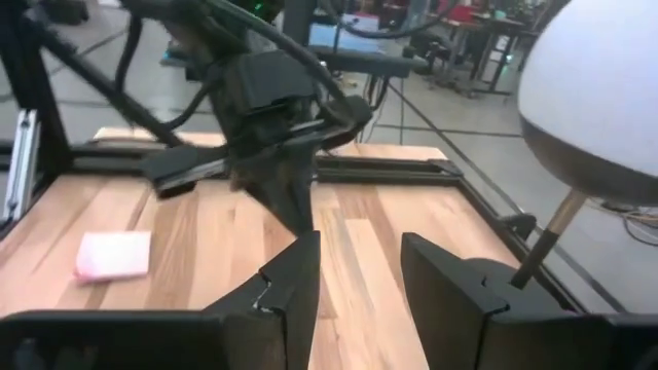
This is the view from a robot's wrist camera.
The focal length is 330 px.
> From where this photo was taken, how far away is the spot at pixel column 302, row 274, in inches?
2.9 inches.
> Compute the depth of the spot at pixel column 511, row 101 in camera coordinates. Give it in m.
4.756 metres.
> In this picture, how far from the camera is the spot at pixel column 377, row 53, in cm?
100.8 centimetres.
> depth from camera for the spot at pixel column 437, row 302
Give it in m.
0.078 metres.
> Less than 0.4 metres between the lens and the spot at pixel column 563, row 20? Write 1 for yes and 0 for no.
1
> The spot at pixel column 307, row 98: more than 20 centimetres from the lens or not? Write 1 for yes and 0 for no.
1
